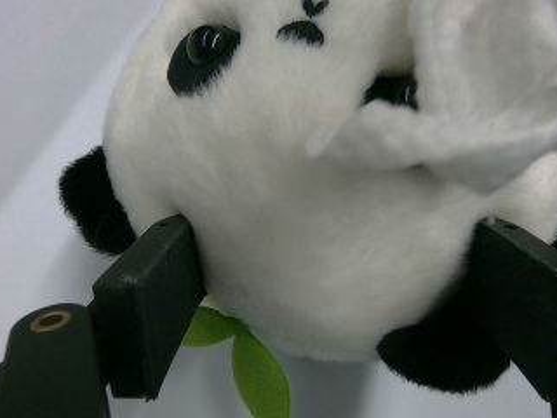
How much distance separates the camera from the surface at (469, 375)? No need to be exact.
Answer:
around 9 cm
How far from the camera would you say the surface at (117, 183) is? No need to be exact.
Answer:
around 10 cm
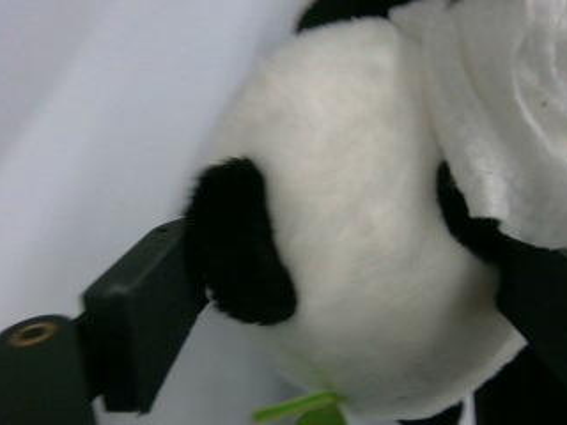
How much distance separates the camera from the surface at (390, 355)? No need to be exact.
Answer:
around 10 cm
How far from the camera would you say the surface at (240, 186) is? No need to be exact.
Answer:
around 9 cm
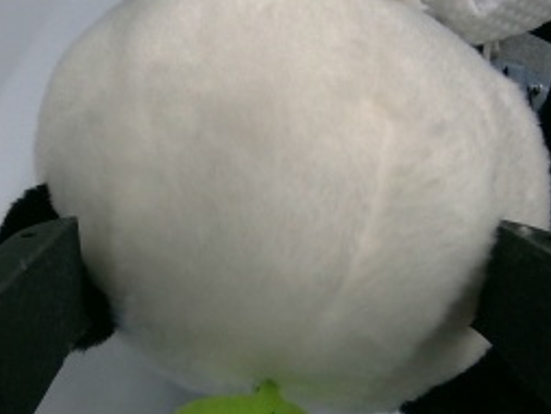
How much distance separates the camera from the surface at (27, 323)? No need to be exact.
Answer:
around 7 cm
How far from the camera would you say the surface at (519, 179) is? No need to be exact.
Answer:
around 9 cm
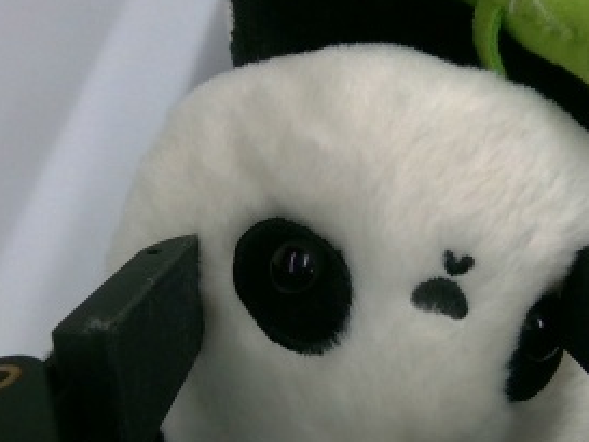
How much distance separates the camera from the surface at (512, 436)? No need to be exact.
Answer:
around 8 cm
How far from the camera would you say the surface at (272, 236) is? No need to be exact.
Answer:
around 8 cm
